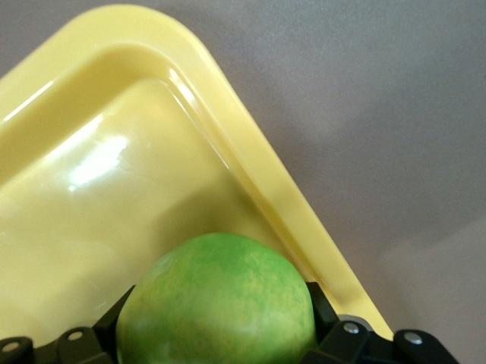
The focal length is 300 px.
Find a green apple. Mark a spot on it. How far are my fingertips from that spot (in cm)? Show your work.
Where the fingertips would meet: at (225, 290), depth ≈ 16.4 cm
Green apple: at (222, 299), depth ≈ 10.0 cm
Ahead = object depth - fingertip depth = 10.0 - 16.4 = -6.4 cm
Right of the fingertips ≈ 0.3 cm
Down from the fingertips ≈ -2.0 cm
Distance = √(ahead² + right² + down²) = √((-6.4)² + 0.3² + (-2.0)²) = 6.7 cm
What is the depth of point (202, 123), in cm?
14.0
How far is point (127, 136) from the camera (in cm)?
14.3
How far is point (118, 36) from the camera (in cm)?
10.7
